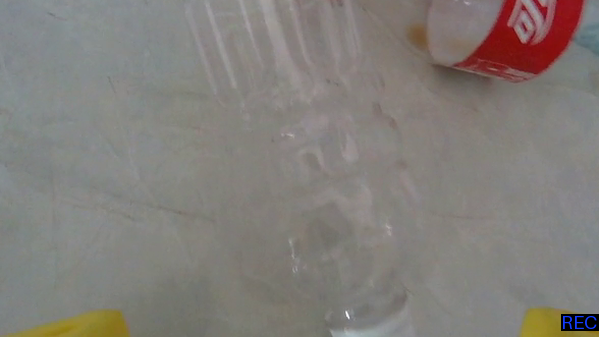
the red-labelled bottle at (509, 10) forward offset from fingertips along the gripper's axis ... 4.8 inches
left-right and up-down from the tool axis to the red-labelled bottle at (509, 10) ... right 3.3 inches; up 2.5 inches
